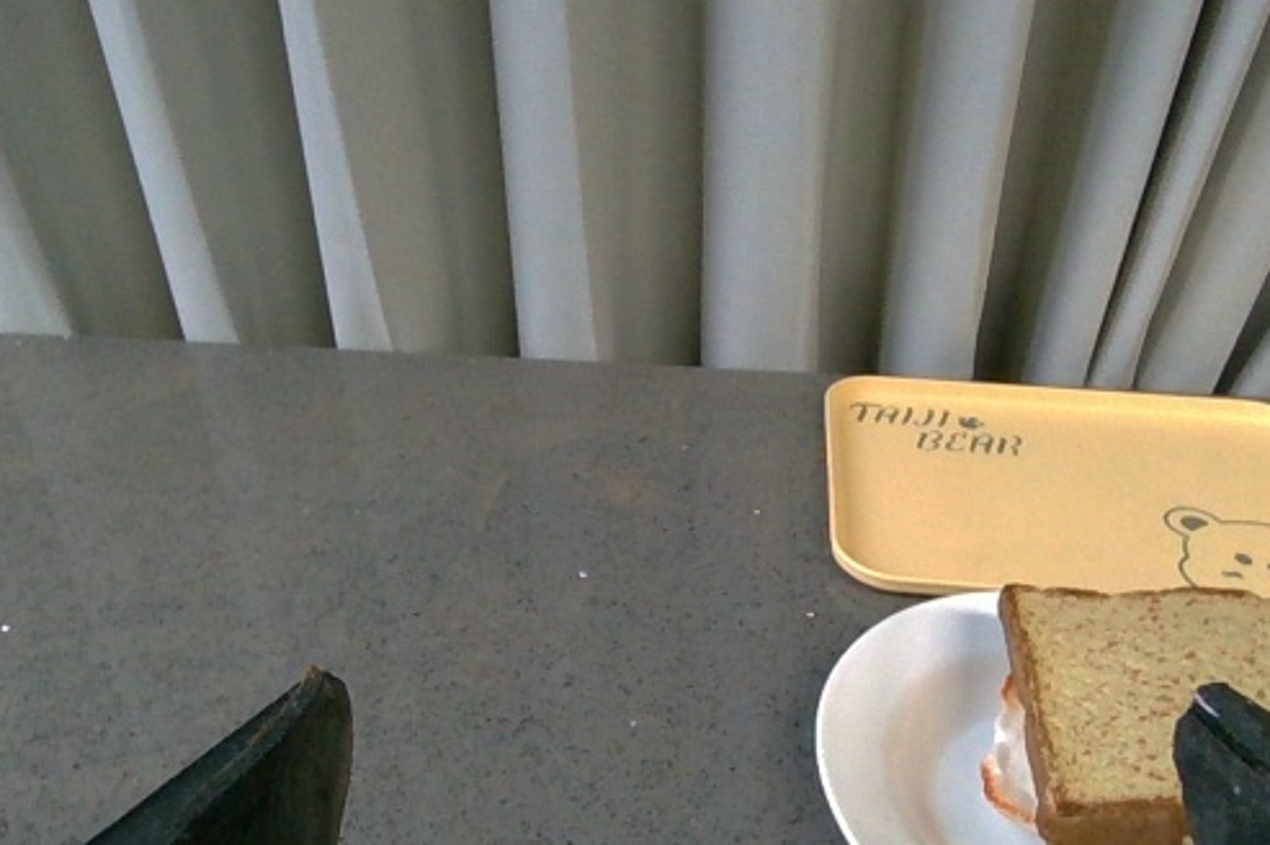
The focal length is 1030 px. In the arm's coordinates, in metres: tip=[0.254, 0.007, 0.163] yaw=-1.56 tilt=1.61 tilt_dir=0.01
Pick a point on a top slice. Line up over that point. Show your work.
Top slice: pixel (1108, 665)
Spot straight below the gripper: below the image
Error right in the image ≈ 0.159 m
Error up in the image ≈ 0.219 m
Image right, in the arm's axes = (cos(yaw), sin(yaw)) = (cos(-1.56), sin(-1.56)) = (0.011, -1.000)
Image up, in the arm's axes = (-sin(yaw), cos(yaw)) = (1.000, 0.011)
Move = error right × image right + error up × image up = 0.159 × (0.011, -1.000) + 0.219 × (1.000, 0.011) = (0.221, -0.157) m
Goal = tip + move = (0.254, 0.007) + (0.221, -0.157) = (0.475, -0.150) m
Length of the move = √(0.221² + (-0.157)²) = 0.271 m
Lined up already (within 0.02 m)? 0.271 ≥ 0.02, so no
